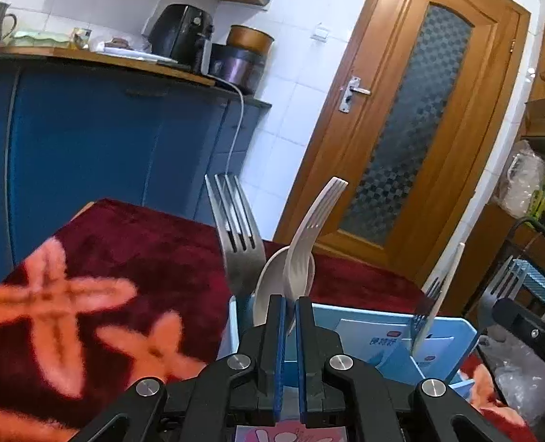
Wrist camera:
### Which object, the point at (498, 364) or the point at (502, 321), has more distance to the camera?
the point at (498, 364)

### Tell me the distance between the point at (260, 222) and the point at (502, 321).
152 centimetres

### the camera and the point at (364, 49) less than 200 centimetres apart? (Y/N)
Y

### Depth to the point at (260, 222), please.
164 centimetres

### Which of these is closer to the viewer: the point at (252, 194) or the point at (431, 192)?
the point at (431, 192)

